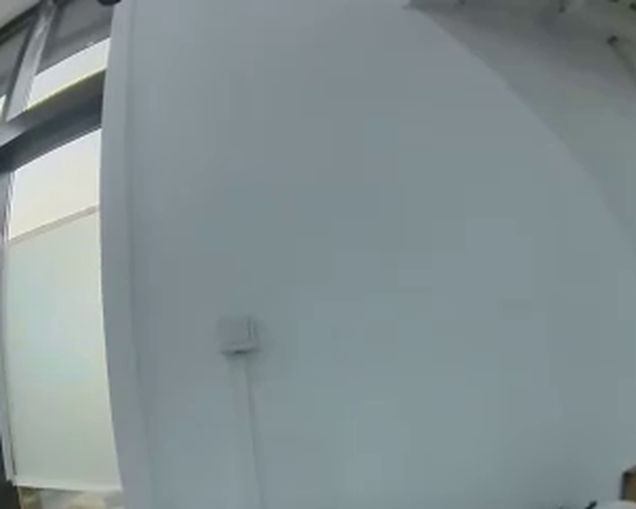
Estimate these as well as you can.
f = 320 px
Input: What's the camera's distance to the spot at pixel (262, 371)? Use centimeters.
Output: 69.6 cm
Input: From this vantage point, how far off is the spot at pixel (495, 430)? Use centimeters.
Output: 67.4 cm
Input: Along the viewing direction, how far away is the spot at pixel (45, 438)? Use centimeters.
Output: 84.0 cm
